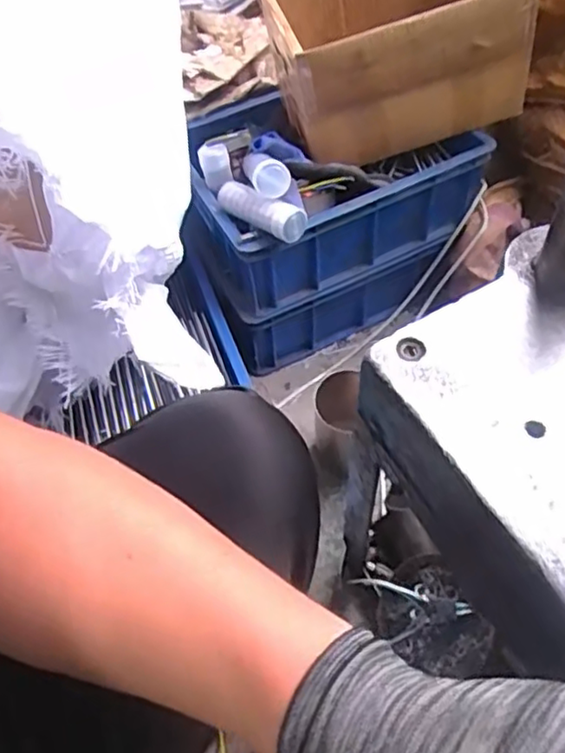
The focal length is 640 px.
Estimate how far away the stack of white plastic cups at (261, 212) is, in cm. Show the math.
Endpoints: (219, 189), (305, 231)
True size ≈ 11.9 cm
Size in pixels = √((305 - 219)² + (231 - 189)²) = 96 px
Distance = focal length × true size / size in pixels = 640 × 11.9 / 96 = 79.3 cm
